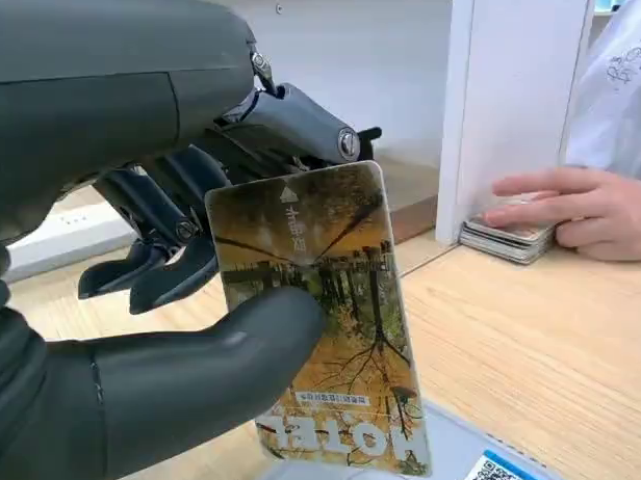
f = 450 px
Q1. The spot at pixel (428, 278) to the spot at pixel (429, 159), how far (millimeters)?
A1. They're about 268 millimeters apart.

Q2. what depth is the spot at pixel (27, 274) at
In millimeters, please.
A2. Estimated at 360 millimeters.

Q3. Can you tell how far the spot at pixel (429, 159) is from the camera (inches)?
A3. The depth is 21.8 inches.

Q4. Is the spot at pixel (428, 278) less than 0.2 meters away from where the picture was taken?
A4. No.

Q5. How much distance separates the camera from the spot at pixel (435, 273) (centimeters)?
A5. 33.1 centimeters, roughly.

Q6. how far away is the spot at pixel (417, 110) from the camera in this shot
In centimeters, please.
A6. Roughly 53.7 centimeters from the viewpoint.

